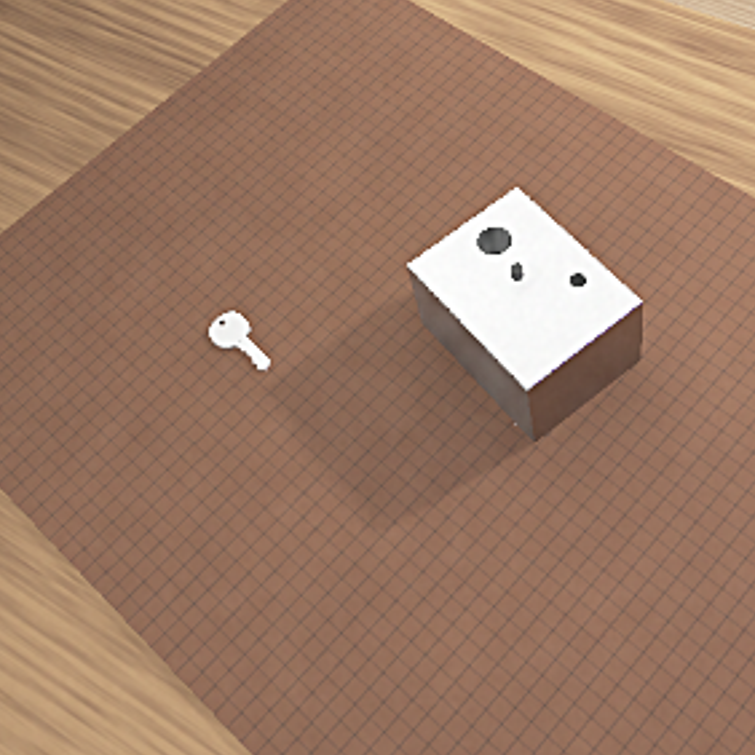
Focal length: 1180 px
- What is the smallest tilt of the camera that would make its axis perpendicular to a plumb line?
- about 60°
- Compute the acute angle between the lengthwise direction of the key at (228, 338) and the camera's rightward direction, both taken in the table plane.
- about 49°
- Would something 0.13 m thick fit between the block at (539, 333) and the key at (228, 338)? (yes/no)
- no
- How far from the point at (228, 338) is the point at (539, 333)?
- about 0.20 m
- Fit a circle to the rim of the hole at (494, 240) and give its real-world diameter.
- about 0.02 m
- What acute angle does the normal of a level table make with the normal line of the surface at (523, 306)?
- about 0°
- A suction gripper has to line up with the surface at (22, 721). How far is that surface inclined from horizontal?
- about 0°
